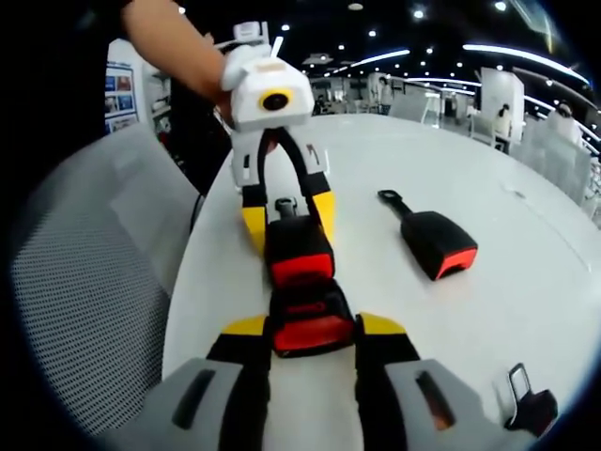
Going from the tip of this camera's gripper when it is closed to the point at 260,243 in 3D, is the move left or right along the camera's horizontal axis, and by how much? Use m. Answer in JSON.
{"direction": "left", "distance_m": 0.046}

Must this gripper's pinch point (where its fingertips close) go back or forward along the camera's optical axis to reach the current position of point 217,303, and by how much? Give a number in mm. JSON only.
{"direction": "forward", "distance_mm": 21}

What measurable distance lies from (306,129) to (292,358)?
0.651 ft

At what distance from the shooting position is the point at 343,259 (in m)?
0.174

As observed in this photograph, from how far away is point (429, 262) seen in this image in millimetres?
138

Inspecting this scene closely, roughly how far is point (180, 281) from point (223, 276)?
2.04 inches

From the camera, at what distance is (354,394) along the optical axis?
0.275 feet

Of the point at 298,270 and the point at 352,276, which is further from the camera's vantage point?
the point at 352,276

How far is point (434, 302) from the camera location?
12.5 cm

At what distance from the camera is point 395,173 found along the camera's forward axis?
12.79 inches

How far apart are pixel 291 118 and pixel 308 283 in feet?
0.466

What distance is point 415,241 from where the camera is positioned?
0.158m

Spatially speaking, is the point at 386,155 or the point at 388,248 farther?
the point at 386,155

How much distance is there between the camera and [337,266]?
169mm

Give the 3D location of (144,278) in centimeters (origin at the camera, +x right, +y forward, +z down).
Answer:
(-17.3, 15.3, 5.1)

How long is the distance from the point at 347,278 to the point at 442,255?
0.260 feet

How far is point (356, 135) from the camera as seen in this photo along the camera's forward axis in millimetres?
623

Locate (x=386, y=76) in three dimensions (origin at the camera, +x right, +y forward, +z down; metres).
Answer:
(2.387, 4.299, -4.632)

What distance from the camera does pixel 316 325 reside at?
0.331 ft

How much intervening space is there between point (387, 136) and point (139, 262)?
0.724 meters

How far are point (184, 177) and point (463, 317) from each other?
424mm

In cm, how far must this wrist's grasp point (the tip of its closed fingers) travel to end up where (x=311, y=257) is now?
4.4

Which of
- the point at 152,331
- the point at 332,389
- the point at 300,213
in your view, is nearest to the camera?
the point at 332,389

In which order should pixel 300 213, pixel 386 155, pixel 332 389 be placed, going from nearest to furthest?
pixel 332 389
pixel 300 213
pixel 386 155

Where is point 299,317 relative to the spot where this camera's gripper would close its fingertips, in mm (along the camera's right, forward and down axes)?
(-9, -21, -13)

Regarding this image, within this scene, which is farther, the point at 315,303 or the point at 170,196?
the point at 170,196

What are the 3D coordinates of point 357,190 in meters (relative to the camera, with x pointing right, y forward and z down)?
(0.073, 0.279, -0.058)
